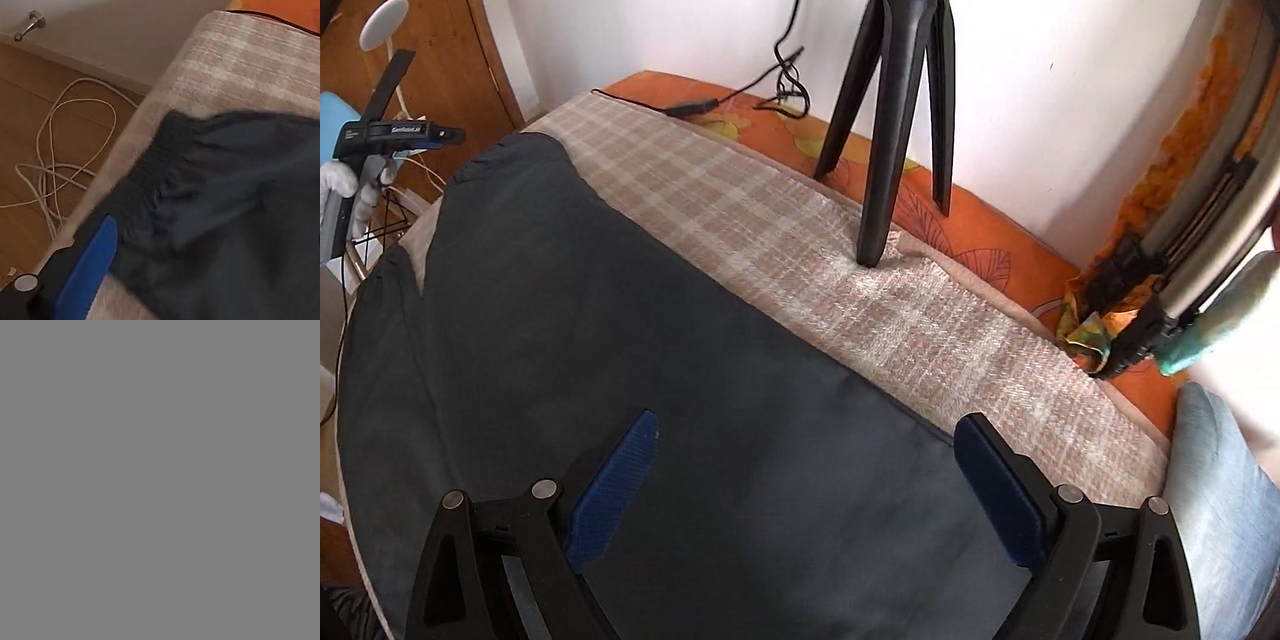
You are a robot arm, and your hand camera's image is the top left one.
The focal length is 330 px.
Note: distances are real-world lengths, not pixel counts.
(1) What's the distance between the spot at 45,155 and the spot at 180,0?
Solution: About 0.400 metres, straight-line.
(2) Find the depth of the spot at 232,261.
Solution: I'd estimate 0.172 metres.
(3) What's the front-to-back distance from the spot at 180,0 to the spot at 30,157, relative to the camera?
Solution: 0.214 metres more distance.
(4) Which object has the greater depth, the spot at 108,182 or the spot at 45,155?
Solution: Farther: the spot at 45,155
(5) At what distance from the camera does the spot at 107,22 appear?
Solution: I'd say 0.549 metres.
